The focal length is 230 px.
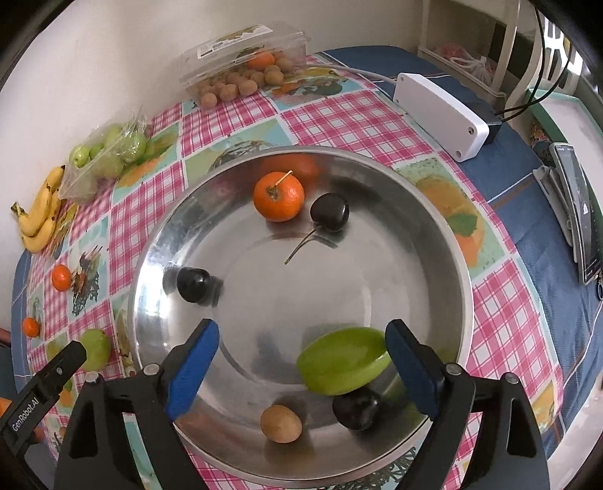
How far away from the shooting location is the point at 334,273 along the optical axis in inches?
6.32

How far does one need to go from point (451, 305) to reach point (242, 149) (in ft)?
0.75

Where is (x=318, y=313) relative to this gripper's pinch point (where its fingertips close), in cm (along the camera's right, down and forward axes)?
(1.1, 0.0, 2.3)

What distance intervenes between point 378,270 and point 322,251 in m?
0.04

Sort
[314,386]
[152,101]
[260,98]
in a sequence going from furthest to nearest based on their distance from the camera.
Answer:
[152,101] → [260,98] → [314,386]

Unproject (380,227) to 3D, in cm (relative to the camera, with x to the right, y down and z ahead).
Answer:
(5.9, -2.3, 16.1)

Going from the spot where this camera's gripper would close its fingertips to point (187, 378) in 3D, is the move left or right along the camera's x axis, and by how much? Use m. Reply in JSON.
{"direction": "left", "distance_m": 0.043}

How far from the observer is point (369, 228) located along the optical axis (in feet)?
0.54

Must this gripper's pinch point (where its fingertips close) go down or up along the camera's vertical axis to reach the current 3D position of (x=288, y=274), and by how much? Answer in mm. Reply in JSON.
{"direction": "up", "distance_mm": 26}

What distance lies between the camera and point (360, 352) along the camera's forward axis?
0.11 meters

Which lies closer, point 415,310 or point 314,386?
point 314,386

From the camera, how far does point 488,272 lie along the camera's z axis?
0.14 metres

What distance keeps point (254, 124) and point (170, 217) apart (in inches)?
5.70

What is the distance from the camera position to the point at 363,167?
15.2cm

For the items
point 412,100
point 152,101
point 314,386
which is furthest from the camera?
point 152,101

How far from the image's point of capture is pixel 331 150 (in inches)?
6.21

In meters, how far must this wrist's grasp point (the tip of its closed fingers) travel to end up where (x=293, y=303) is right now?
0.03

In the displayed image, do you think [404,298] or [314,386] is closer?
[314,386]

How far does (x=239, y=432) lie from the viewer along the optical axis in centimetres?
12.2

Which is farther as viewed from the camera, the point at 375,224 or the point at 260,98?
the point at 260,98

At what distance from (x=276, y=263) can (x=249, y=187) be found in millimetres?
67

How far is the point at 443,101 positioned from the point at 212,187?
23.0cm

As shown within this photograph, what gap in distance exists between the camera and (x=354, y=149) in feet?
0.65

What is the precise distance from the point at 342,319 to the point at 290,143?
0.17 m

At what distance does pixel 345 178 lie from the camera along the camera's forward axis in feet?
0.54

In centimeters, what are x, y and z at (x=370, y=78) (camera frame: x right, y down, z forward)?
(9.8, -25.4, 24.2)

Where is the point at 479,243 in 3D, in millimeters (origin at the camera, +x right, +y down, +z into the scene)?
(147, -12, 148)
